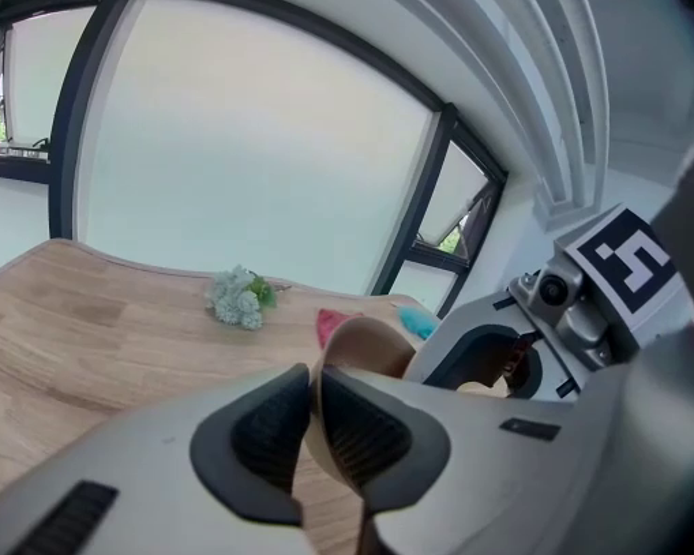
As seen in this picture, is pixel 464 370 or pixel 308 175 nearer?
pixel 464 370

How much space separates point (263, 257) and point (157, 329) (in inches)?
25.96

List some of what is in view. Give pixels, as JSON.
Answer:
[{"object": "bowl", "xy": [367, 348]}]

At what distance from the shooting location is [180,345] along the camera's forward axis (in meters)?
0.261

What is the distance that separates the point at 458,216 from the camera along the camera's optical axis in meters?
1.636

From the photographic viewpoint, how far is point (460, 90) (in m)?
0.724

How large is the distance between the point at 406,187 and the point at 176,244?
46.95 inches

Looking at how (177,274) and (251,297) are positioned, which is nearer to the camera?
(251,297)

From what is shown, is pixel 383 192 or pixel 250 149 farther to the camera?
pixel 383 192

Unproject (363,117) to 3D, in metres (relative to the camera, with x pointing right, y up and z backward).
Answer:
(0.101, 0.729, -0.796)

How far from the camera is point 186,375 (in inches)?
8.95

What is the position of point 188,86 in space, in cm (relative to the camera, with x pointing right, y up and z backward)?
(-54.2, 68.8, -41.5)

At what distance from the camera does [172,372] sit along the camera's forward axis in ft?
0.713

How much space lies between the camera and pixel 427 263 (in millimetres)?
1394

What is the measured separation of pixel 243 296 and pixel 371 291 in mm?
988

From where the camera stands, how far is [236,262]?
832mm

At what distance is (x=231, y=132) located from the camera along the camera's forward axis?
580 mm

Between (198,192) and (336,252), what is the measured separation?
27.73 inches
